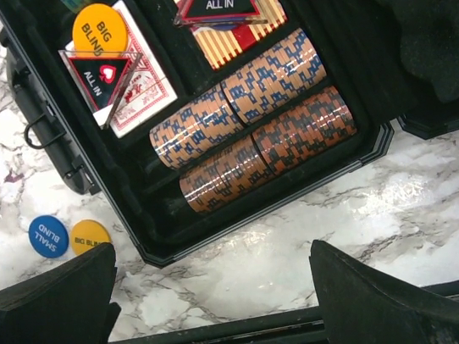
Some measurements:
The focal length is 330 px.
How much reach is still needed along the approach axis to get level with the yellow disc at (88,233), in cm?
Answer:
12.1 cm
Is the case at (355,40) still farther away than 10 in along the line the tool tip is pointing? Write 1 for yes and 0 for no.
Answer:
0
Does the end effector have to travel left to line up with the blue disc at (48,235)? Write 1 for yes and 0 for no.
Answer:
1
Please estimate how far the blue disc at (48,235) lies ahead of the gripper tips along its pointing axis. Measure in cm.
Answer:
12.6 cm
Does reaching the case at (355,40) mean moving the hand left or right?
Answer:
right
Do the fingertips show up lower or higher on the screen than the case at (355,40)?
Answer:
lower
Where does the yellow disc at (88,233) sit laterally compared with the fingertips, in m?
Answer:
0.137 m to the left
